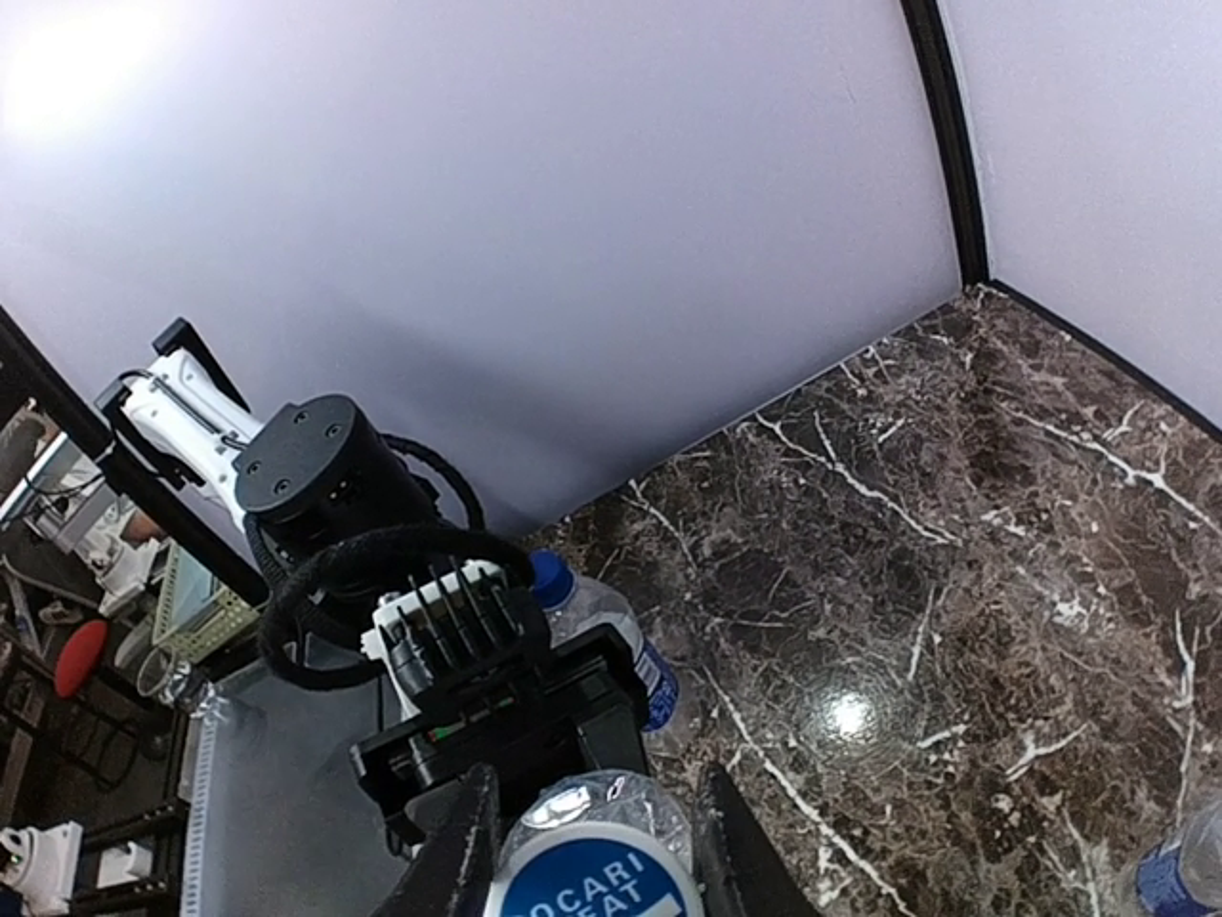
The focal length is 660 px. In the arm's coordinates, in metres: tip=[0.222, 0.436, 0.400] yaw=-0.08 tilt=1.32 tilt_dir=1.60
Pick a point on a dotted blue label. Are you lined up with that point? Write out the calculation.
Dotted blue label: at (558, 883)
Spot straight below the gripper: below the picture
Error right in the picture ≈ 0.003 m
Error up in the picture ≈ -0.019 m (measured parallel to the ground, though from here the point appears above the landing spot)
Picture right, in the arm's axes = (cos(yaw), sin(yaw)) = (cos(-0.08), sin(-0.08)) = (0.997, -0.080)
Picture up, in the arm's axes = (-sin(yaw), cos(yaw)) = (0.080, 0.997)
Move = error right * picture right + error up * picture up = 0.003 * (0.997, -0.080) + (-0.019) * (0.080, 0.997) = (0.001, -0.019) m
Goal = tip + move = (0.222, 0.436) + (0.001, -0.019) = (0.223, 0.417) m
Length of the move = sqrt(0.001^2 + (-0.019)^2) = 0.019 m
Lined up (within 0.02 m)? 0.019 < 0.02, so yes
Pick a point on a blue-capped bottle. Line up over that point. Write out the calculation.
Blue-capped bottle: at (579, 602)
Spot straight below the gripper: below the picture
Error right in the picture ≈ -0.091 m
Error up in the picture ≈ 0.190 m
Picture right, in the arm's axes = (cos(yaw), sin(yaw)) = (cos(-0.08), sin(-0.08)) = (0.997, -0.080)
Picture up, in the arm's axes = (-sin(yaw), cos(yaw)) = (0.080, 0.997)
Move = error right * picture right + error up * picture up = -0.091 * (0.997, -0.080) + 0.190 * (0.080, 0.997) = (-0.076, 0.197) m
Goal = tip + move = (0.222, 0.436) + (-0.076, 0.197) = (0.146, 0.633) m
Length of the move = sqrt((-0.076)^2 + 0.197^2) = 0.211 m
Lined up before moving (within 0.02 m)? 0.211 >= 0.02, so no
